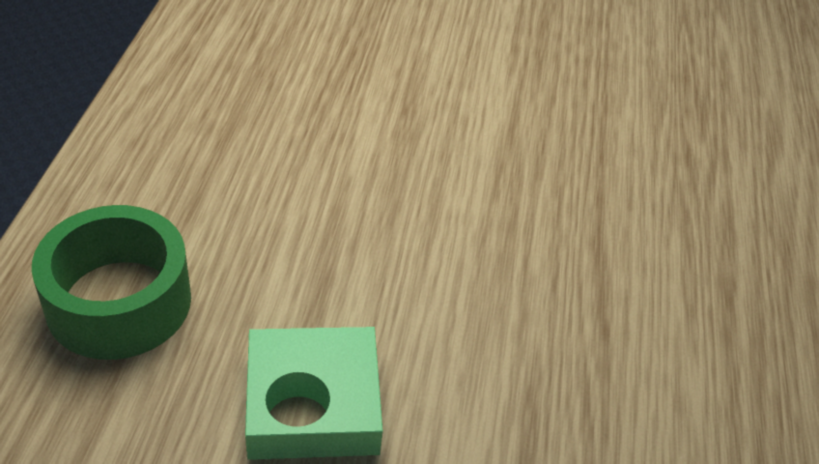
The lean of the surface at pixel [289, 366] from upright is 90°.
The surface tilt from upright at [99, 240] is 0°.
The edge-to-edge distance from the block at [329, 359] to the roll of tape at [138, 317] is 5.5 cm.
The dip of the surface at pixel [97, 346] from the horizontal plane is 90°.
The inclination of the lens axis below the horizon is 46°.
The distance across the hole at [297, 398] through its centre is 4.1 cm.
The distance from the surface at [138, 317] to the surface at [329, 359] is 12.8 cm.
